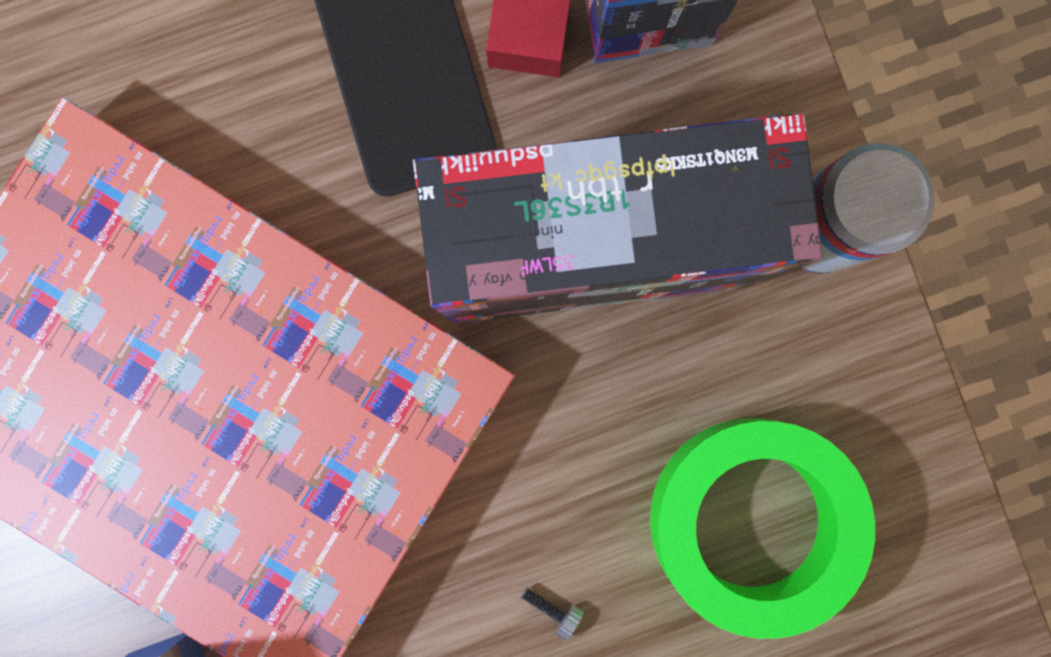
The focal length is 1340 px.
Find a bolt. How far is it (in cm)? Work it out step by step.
Position in the image: (555, 613)
Endpoints: (523, 591), (575, 626)
Apparent size = √((575 − 523)² + (626 − 591)²) = 63 px
Real size ≈ 3.5 cm
Distance = focal length × real size / apparent size = 1340 × 3.5 / 63 = 74.4 cm
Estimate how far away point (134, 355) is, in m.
0.71
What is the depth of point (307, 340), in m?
0.71
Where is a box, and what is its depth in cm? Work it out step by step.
Position in the image: (617, 218)
Endpoints: (422, 243), (814, 195)
Apparent size = √((814 − 422)² + (243 − 195)²) = 395 px
Real size ≈ 16.7 cm
Distance = focal length × real size / apparent size = 1340 × 16.7 / 395 = 56.7 cm
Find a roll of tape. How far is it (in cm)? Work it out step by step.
Position in the image: (827, 557)
Endpoints: (651, 507), (872, 550)
Apparent size = √((872 − 651)² + (550 − 507)²) = 225 px
Real size ≈ 11.9 cm
Distance = focal length × real size / apparent size = 1340 × 11.9 / 225 = 70.9 cm
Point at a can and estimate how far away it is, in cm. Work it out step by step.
Position in the image: (870, 205)
Endpoints: (843, 155), (876, 257)
Apparent size = √((876 − 843)² + (257 − 155)²) = 107 px
Real size ≈ 5.1 cm
Distance = focal length × real size / apparent size = 1340 × 5.1 / 107 = 63.9 cm
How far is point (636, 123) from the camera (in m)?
0.77
